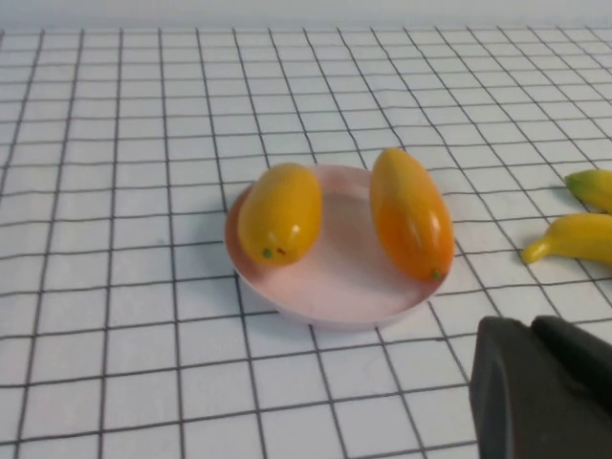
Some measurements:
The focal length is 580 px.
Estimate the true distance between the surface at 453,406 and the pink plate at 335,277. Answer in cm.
approximately 13 centimeters
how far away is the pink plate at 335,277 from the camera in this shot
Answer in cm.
approximately 45 centimeters
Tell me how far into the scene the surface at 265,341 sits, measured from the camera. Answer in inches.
approximately 16 inches
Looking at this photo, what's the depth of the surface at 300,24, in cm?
approximately 79 centimeters
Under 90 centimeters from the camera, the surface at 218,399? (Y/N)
Y
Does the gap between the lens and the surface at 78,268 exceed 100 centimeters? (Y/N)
N
